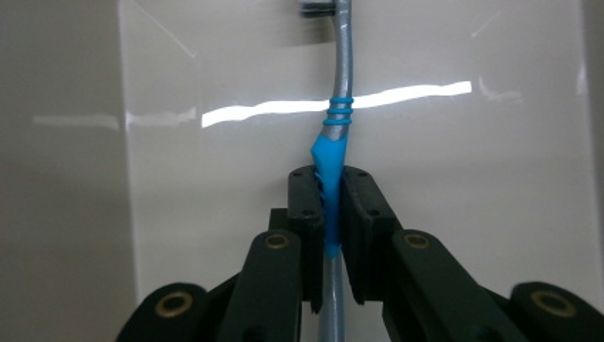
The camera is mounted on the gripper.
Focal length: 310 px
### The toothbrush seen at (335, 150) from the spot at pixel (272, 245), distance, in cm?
3.9 cm or so.

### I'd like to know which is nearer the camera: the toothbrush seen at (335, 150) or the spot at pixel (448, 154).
I'd say the toothbrush seen at (335, 150).

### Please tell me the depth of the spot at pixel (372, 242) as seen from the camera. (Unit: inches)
About 3.0 in.

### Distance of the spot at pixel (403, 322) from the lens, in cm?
Estimated at 6.6 cm.

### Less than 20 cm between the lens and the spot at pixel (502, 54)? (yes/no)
Yes

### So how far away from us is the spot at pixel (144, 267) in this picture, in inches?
I'd say 4.9 in.

